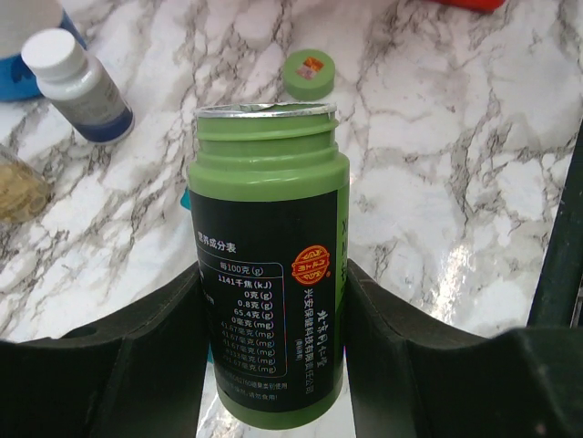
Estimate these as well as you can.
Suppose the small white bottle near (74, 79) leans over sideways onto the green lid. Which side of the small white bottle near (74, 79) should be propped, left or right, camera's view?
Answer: Right
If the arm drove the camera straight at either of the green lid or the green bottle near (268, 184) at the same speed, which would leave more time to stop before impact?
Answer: The green lid
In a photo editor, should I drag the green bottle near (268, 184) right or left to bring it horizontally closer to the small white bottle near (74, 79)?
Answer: Left
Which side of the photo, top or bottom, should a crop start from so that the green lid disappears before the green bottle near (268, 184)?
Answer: Top
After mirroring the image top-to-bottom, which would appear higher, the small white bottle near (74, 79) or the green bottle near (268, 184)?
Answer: The green bottle
